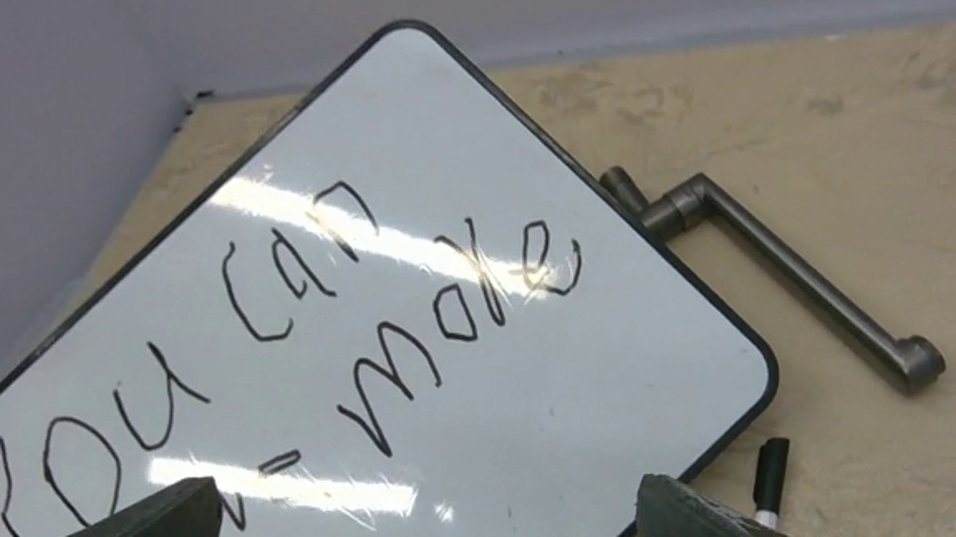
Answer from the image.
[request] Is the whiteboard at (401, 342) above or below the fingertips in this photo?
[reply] above
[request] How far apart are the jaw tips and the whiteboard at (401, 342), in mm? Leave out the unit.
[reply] 246
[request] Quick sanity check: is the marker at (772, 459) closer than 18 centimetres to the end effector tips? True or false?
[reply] false
